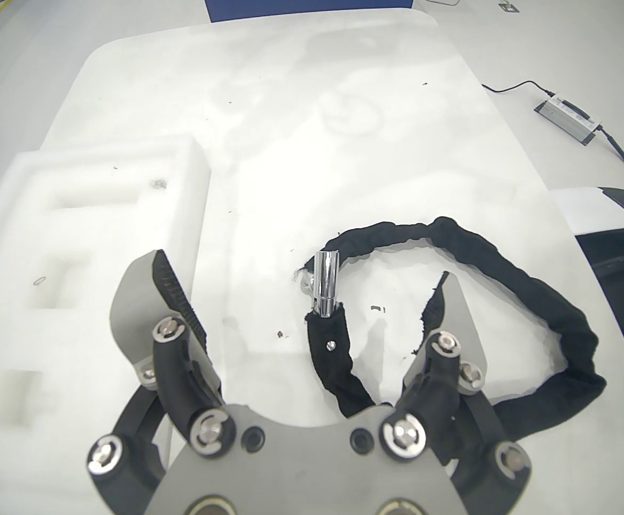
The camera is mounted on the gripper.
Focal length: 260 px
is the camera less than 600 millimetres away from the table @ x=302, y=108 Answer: yep
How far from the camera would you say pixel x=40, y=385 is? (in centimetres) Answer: 16.1 centimetres
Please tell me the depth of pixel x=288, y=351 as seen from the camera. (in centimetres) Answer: 19.9 centimetres
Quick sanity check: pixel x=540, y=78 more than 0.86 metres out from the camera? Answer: yep
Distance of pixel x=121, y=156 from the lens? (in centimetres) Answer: 24.7 centimetres
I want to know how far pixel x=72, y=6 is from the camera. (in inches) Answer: 70.8 inches
